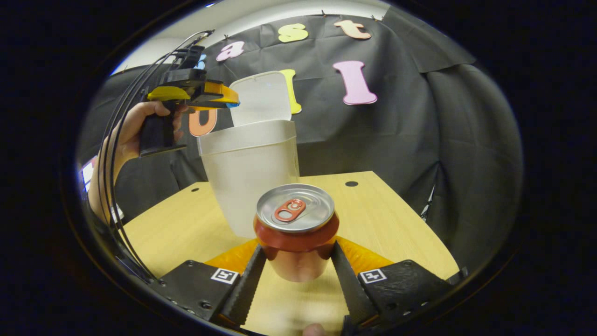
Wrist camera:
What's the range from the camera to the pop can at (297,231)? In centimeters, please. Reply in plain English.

The pop can at (297,231) lies at roughly 8.3 centimeters from the camera.

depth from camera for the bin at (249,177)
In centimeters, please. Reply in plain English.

Looking through the camera, the bin at (249,177) is about 28.0 centimeters away.

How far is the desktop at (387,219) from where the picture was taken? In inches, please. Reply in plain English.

The distance from the camera to the desktop at (387,219) is 13.0 inches.

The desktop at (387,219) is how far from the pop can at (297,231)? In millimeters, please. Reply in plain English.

As the crow flies, the pop can at (297,231) to the desktop at (387,219) is 357 millimeters.

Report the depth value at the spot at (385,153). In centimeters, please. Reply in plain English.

From the viewpoint of this photo, the spot at (385,153) is 65.7 centimeters away.

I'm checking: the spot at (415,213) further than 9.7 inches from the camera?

yes

